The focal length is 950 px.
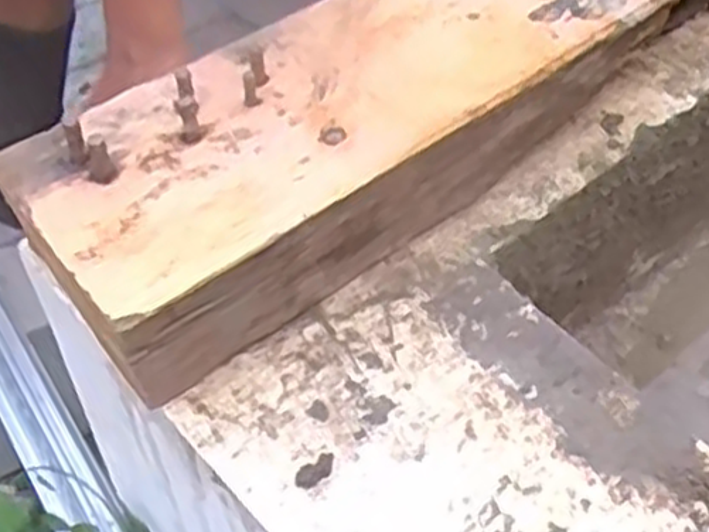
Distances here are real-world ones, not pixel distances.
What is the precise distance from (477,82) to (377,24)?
0.080 metres

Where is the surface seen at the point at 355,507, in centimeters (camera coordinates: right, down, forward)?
(0.1, 9.7, 38.9)

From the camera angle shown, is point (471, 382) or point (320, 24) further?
point (320, 24)

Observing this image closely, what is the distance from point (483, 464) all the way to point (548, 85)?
20.5cm

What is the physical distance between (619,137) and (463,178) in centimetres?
11.9

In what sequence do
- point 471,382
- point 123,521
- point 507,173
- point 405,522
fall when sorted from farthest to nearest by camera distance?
1. point 123,521
2. point 507,173
3. point 471,382
4. point 405,522

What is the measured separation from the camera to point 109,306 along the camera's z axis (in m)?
0.382

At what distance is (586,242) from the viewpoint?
57.2cm

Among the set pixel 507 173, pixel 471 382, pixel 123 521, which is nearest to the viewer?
pixel 471 382

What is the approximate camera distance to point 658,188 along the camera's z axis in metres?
0.610

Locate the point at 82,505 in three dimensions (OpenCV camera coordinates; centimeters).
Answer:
(-18.3, 16.2, 67.0)

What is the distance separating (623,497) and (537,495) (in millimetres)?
36

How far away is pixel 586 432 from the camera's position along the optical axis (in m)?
0.411

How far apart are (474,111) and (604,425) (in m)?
0.161

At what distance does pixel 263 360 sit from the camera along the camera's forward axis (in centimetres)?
43.8

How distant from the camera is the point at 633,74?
58.2 centimetres

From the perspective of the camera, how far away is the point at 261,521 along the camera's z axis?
0.391m

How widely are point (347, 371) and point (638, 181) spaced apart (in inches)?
9.62

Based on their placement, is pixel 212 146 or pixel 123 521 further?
pixel 123 521

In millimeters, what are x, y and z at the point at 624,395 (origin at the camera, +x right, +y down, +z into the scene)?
(121, 58, 422)

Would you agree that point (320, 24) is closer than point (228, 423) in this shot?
No

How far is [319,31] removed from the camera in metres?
0.510

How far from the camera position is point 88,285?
39.1 cm
